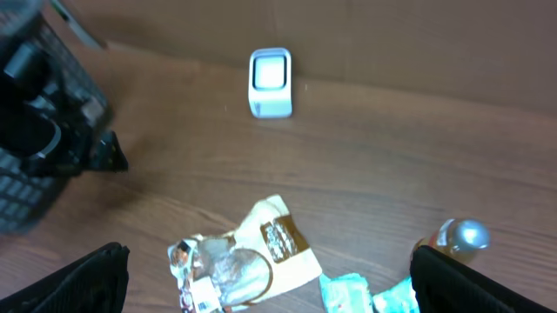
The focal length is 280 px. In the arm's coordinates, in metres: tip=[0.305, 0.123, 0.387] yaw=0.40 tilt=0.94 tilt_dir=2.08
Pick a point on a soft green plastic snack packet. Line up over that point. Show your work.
Soft green plastic snack packet: pixel (345, 289)
Where the gripper would land: (310, 298)
Error right in the image ≈ 0.051 m
Error up in the image ≈ 0.011 m
Image right, in the arm's axes = (cos(yaw), sin(yaw)) = (cos(0.40), sin(0.40)) = (0.921, 0.389)
Image up, in the arm's axes = (-sin(yaw), cos(yaw)) = (-0.389, 0.921)
Move = error right × image right + error up × image up = 0.051 × (0.921, 0.389) + 0.011 × (-0.389, 0.921) = (0.043, 0.030) m
New position = tip + move = (0.305, 0.123) + (0.043, 0.030) = (0.348, 0.153) m
Length of the move = √(0.043² + 0.030²) = 0.052 m
Lined up before the move (within 0.02 m)? 0.052 ≥ 0.02, so no
